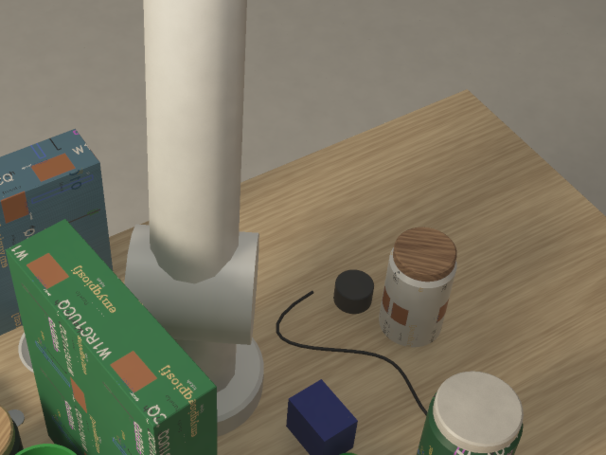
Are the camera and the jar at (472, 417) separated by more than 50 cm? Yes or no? yes
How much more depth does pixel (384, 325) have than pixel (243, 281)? Pixel (384, 325) is farther by 21.5 cm.
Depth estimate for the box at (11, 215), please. The box at (11, 215) sits about 103.6 cm away.
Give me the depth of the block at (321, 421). I'd say 103.9 cm.
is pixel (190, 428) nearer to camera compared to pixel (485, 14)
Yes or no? yes
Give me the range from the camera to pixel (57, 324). Approximately 83.5 cm.
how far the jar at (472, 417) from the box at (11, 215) I'd say 47.6 cm.
